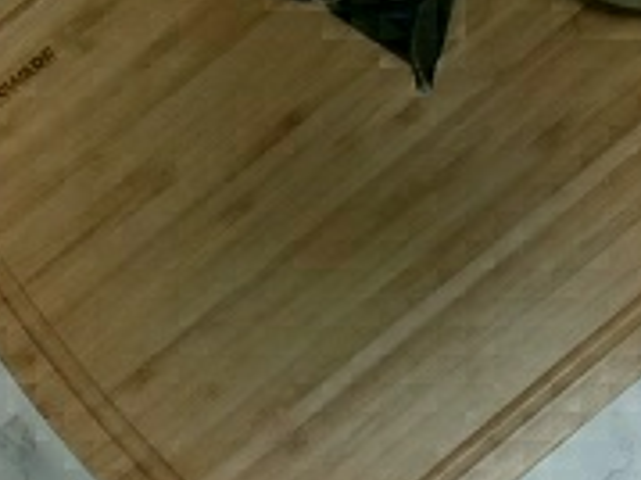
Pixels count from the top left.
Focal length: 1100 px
Q: Quick check: how far is the point at <381, 195> from the cutting board seen at <324, 281>? No need to be exact.
A: 41mm
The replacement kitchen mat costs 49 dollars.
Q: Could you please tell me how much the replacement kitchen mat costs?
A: 49 dollars
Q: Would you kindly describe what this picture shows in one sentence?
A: A wooden cutting board with grooves near its edges lies on a pale, marbled surface, with a dark, pointed object reaching in from the top.
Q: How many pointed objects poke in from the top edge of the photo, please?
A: Just one
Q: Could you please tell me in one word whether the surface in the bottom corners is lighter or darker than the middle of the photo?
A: Lighter
